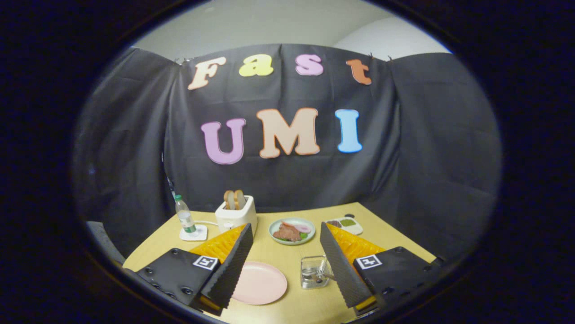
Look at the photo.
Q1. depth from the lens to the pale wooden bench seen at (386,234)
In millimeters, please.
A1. 498 millimeters

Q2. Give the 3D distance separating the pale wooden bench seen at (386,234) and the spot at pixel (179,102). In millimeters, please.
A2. 1502 millimeters

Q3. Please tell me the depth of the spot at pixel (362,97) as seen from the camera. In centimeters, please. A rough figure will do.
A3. 81 centimeters

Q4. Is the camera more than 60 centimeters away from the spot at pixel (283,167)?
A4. Yes

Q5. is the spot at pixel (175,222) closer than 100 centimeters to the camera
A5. Yes

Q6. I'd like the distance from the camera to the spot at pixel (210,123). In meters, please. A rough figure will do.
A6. 0.76 meters

